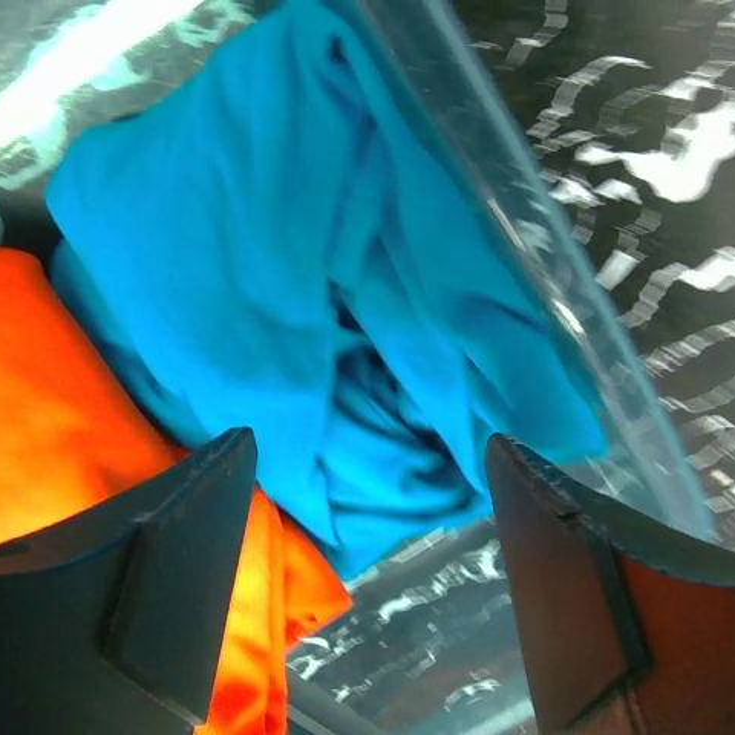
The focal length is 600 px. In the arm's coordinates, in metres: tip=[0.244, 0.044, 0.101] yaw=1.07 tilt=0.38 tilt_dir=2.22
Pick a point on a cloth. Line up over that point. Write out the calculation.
Cloth: at (279, 271)
Where the gripper would land: (346, 350)
Gap right in the picture ≈ -0.019 m
Gap up in the picture ≈ 0.037 m
Picture right, in the arm's axes = (cos(yaw), sin(yaw)) = (cos(1.07), sin(1.07)) = (0.480, 0.877)
Picture up, in the arm's axes = (-sin(yaw), cos(yaw)) = (-0.877, 0.480)
Move = gap right × picture right + gap up × picture up = -0.019 × (0.480, 0.877) + 0.037 × (-0.877, 0.480) = (-0.042, 0.001) m
Target = tip + move = (0.244, 0.044) + (-0.042, 0.001) = (0.202, 0.045) m
Length of the move = √((-0.042)² + 0.001²) = 0.042 m
Lined up already (within 0.02 m)? 0.042 ≥ 0.02, so no
